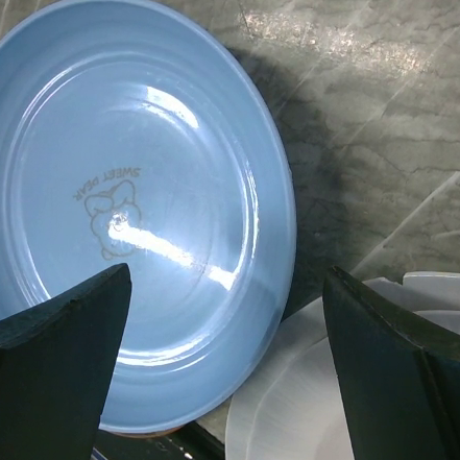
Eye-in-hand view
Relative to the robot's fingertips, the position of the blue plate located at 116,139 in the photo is higher.
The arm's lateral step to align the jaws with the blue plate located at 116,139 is 6cm to the left.
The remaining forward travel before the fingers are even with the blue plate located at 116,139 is 8cm.
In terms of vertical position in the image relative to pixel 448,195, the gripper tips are further down.
